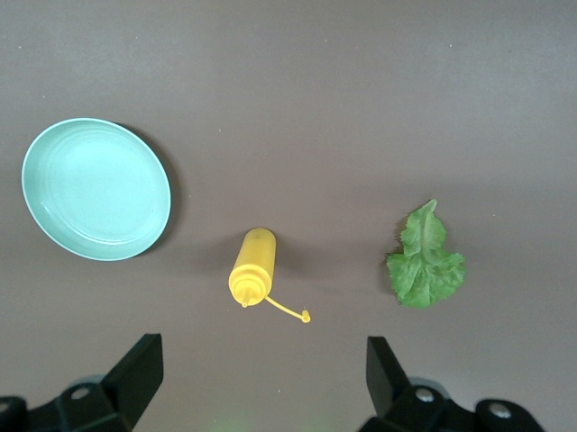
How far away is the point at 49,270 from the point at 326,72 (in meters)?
0.503

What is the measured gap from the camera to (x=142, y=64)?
445 mm

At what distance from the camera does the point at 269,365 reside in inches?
23.05

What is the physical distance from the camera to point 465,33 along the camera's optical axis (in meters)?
0.437

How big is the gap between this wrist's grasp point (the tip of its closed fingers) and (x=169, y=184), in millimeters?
357

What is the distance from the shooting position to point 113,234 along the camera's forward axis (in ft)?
1.660

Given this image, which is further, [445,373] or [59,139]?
[445,373]

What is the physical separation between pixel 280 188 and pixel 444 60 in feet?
0.888

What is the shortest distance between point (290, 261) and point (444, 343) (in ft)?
0.972

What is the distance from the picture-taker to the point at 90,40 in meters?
0.436

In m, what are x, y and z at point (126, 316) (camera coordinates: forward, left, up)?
(0.555, 0.262, -0.158)

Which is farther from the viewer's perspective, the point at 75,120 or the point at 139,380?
the point at 75,120

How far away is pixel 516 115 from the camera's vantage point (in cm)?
46.7

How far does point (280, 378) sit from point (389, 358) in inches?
20.46

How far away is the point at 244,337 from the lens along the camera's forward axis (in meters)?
0.568

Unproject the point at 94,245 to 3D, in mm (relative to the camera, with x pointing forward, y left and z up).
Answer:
(504, 286, -40)

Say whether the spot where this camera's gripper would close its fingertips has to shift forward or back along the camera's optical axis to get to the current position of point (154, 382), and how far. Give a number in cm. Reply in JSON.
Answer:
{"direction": "back", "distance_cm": 2.2}

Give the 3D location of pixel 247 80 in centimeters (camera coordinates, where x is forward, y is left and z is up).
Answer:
(45.1, 5.6, 17.8)

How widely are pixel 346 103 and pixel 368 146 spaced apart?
0.064 metres

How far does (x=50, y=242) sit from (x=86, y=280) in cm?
7.6

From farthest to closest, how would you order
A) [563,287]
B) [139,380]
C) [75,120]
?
[563,287], [75,120], [139,380]

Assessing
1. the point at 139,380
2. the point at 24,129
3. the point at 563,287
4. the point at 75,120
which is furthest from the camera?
the point at 563,287

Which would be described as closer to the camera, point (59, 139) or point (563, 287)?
point (59, 139)

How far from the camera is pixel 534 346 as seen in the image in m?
0.580

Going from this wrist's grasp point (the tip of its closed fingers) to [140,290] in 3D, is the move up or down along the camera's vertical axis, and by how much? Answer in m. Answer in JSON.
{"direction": "down", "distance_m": 0.054}

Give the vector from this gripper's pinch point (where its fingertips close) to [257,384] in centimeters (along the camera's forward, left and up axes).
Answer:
(43.3, 4.6, -22.8)

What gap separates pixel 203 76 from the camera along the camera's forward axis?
449 millimetres
